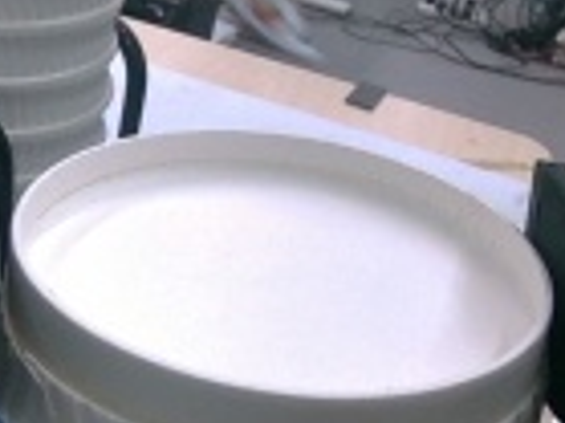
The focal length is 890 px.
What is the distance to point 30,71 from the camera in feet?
0.713

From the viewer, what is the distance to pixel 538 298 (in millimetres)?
95

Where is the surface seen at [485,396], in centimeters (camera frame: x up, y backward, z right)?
(-1.7, -8.2, 1.8)

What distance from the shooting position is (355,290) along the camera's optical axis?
0.093 m

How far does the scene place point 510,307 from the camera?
0.095 m

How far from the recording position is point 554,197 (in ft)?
0.343

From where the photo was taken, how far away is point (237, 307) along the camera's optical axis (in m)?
0.087

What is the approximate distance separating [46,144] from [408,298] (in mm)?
160

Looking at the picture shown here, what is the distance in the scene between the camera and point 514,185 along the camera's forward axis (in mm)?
550

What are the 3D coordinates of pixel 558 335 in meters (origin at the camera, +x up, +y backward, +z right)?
(-0.014, -0.102, 0.030)

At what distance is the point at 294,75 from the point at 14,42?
1.463 feet

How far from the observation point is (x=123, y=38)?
0.882ft

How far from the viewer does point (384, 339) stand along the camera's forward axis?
87 mm

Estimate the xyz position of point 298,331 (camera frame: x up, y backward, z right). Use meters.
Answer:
(-0.011, -0.085, 0.001)
